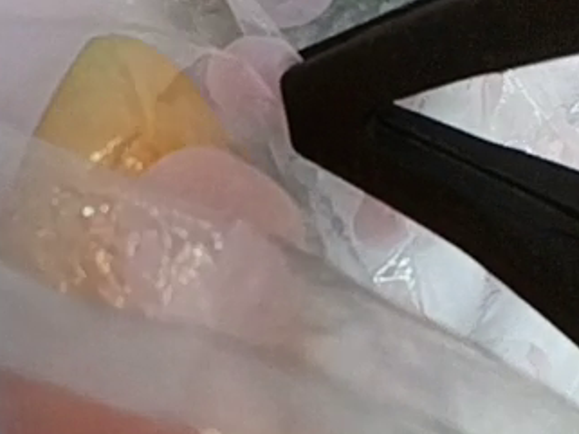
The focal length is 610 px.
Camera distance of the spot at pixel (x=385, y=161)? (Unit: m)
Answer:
Around 0.091 m.
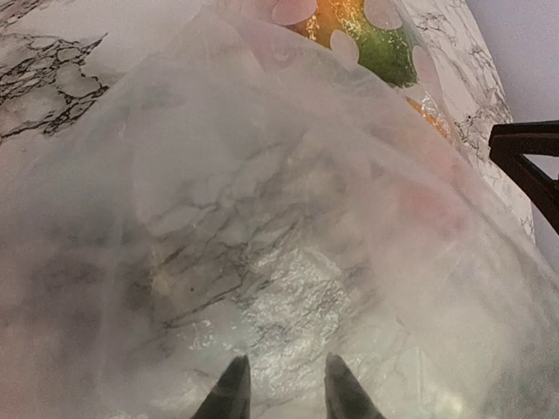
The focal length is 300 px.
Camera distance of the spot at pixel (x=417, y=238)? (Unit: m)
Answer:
Around 0.210 m.
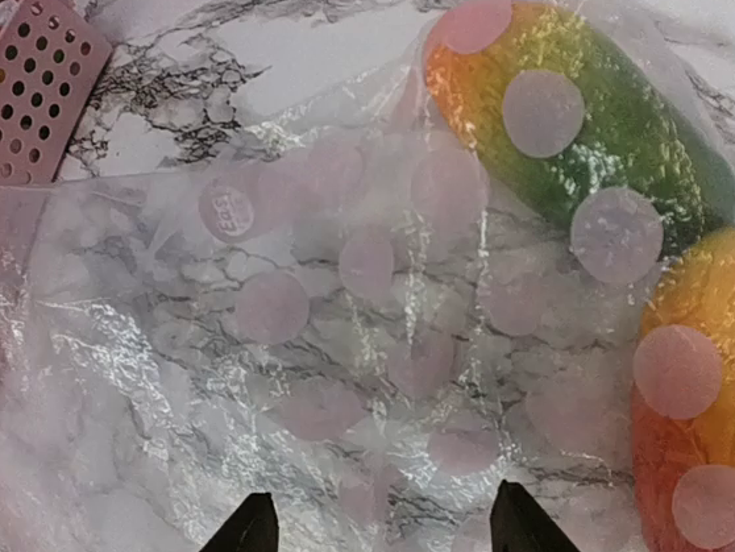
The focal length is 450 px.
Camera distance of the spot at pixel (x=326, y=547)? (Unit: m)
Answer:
Around 0.158 m.
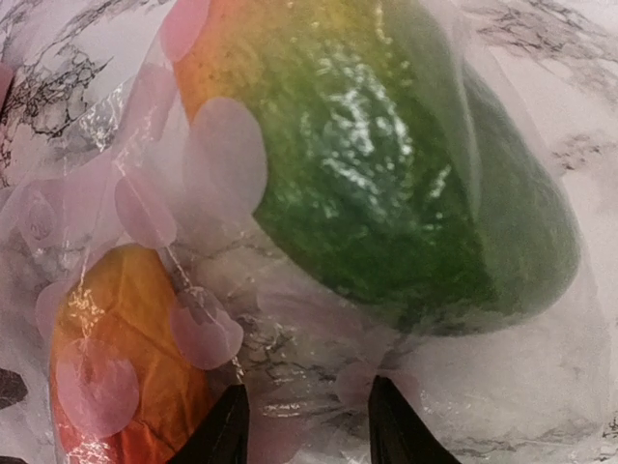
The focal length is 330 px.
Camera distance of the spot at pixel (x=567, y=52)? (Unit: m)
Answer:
Around 0.086 m.
